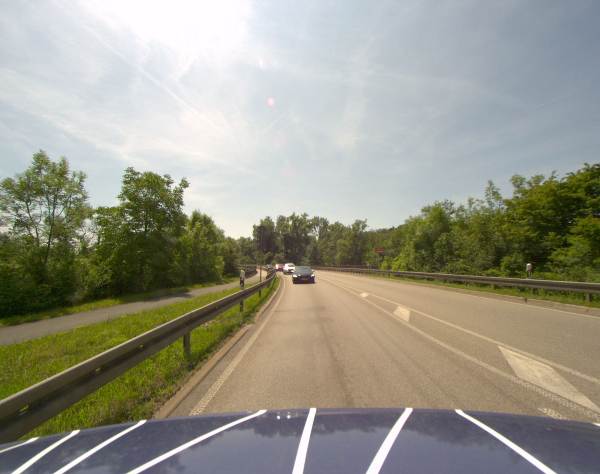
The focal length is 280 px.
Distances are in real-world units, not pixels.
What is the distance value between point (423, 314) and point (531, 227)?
13820 mm

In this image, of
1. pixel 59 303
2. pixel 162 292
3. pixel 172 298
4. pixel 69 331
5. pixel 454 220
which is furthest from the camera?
pixel 454 220

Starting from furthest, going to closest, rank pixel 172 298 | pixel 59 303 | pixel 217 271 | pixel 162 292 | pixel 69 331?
pixel 217 271, pixel 162 292, pixel 172 298, pixel 59 303, pixel 69 331

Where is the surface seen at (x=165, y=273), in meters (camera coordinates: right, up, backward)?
(-8.75, -2.49, -18.85)

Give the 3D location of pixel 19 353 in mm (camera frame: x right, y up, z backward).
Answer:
(-5623, -2374, -5779)

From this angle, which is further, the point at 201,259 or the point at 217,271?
the point at 217,271

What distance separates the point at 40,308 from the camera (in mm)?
10529

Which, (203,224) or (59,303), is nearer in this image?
(59,303)

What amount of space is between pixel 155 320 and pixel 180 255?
418 inches

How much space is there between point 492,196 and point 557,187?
8533mm

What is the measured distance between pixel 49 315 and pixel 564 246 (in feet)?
71.3

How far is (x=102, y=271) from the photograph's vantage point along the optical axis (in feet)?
45.6

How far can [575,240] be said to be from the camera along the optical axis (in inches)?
454

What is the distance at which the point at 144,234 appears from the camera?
16.2 m

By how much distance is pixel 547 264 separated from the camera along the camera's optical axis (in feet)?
46.2

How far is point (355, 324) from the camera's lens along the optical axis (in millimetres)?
7542

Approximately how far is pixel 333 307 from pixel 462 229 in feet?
56.6

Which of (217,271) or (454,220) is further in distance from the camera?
(217,271)

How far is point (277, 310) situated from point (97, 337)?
18.0ft

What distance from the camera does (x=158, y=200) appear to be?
1708 cm

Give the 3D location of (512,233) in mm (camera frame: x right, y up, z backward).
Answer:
(11137, 130, -14397)

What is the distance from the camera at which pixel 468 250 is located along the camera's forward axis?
17741mm

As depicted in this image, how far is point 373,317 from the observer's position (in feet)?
27.5
